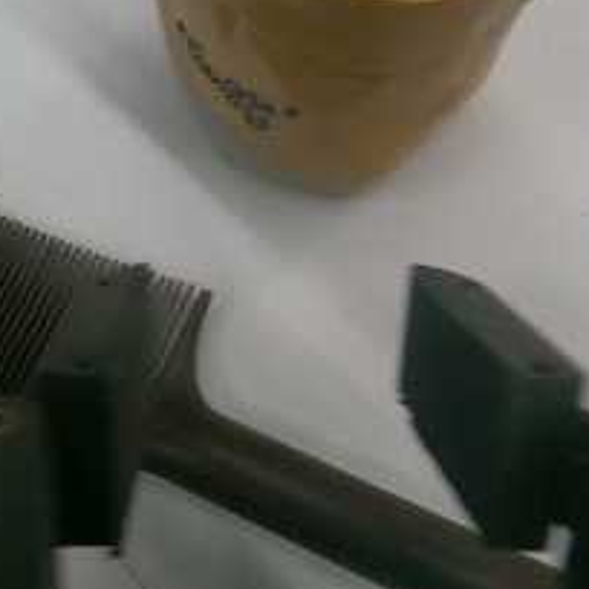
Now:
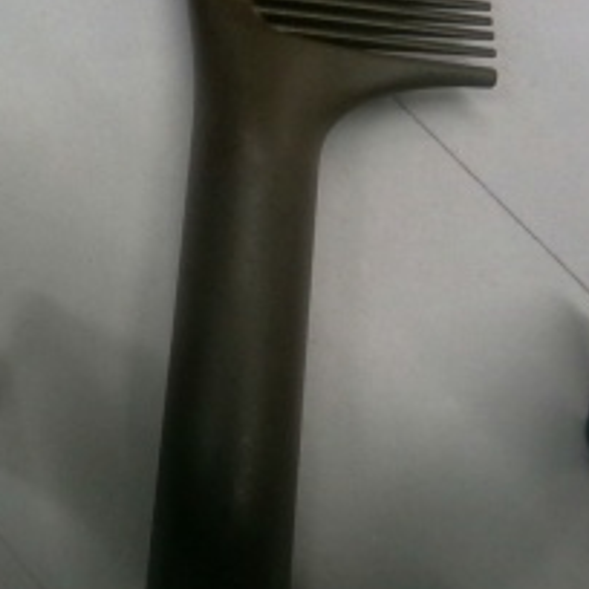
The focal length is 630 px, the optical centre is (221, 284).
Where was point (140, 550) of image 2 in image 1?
out of view
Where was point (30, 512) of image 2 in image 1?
out of view
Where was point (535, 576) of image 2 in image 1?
out of view
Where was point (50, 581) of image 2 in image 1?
out of view
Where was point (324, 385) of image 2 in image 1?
out of view
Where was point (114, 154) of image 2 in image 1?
out of view
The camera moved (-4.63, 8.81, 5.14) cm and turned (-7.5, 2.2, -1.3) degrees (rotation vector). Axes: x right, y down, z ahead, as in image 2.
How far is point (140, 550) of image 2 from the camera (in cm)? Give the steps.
Match in image 1: out of view, so can't triangulate
Estimated depth ≈ 9.6 cm
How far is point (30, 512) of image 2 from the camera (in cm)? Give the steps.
Match in image 1: out of view, so can't triangulate
Estimated depth ≈ 9.7 cm
